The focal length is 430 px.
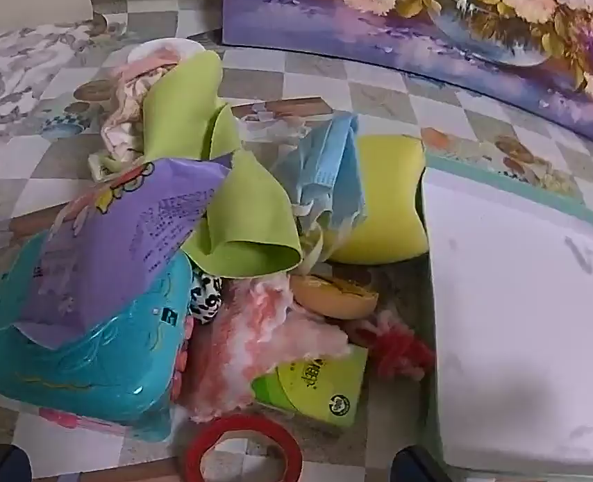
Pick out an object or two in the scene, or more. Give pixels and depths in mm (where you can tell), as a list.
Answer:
- teal pouch (78,364): 132 mm
- pink fluffy cloth (245,343): 190 mm
- purple packet (127,239): 128 mm
- lime cloth (245,218): 181 mm
- yellow sponge (387,204): 258 mm
- red ring (245,464)

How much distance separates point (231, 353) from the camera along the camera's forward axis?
185 mm

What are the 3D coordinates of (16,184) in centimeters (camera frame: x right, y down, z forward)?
(-22.4, -5.7, 29.4)

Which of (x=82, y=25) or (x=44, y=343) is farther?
(x=82, y=25)

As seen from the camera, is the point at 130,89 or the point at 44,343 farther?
the point at 130,89

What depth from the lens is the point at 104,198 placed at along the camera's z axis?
11.9cm

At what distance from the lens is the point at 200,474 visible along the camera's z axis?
17.7 centimetres

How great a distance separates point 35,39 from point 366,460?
623 millimetres

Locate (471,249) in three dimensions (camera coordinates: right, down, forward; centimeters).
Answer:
(13.5, 0.1, 30.9)

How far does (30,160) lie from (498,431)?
1.347 feet

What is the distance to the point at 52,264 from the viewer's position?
116mm

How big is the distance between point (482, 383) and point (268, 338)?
148mm

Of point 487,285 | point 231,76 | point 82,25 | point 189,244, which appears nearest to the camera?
point 189,244

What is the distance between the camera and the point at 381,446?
0.21 metres

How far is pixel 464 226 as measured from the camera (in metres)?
0.32

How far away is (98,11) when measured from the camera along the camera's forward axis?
459 mm

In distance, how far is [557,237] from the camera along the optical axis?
1.121 feet

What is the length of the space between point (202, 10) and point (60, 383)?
48.7cm
